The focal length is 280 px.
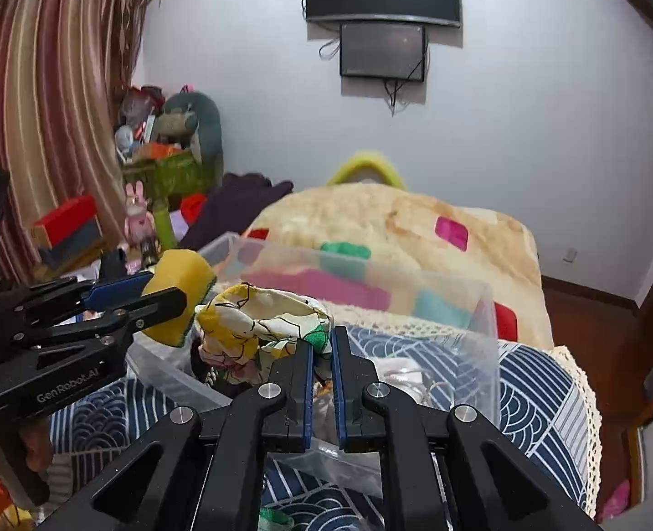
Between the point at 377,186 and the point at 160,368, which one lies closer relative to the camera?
the point at 160,368

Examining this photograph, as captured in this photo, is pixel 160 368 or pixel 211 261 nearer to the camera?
pixel 160 368

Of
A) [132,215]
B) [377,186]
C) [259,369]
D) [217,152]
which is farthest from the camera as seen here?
[217,152]

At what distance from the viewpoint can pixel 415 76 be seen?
1.00 metres

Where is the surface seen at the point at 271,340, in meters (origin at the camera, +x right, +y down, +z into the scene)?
(-0.023, 0.031, 0.114)

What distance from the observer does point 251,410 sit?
6.8 centimetres

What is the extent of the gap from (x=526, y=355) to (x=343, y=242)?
400mm

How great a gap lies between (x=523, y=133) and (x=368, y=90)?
0.80 metres

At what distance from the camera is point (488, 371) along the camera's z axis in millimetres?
137

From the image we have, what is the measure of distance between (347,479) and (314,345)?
0.08 meters

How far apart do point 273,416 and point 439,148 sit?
4.656 ft

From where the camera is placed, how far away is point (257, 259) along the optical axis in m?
0.28

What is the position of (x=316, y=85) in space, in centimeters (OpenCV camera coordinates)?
(-4.6, -91.2, 122.8)

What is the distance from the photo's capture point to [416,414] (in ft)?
0.22

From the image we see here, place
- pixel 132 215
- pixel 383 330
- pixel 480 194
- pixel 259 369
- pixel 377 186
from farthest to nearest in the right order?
pixel 480 194
pixel 132 215
pixel 377 186
pixel 383 330
pixel 259 369

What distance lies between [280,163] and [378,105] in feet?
2.12

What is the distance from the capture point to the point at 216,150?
148.1cm

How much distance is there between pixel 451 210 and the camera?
0.67 meters

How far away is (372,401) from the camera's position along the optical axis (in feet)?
0.24

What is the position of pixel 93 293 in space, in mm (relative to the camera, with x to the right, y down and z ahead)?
(-148, 17, 134)

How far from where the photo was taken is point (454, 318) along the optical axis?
0.758 feet

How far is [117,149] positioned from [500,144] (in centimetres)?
213.4

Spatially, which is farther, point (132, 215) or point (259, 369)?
point (132, 215)
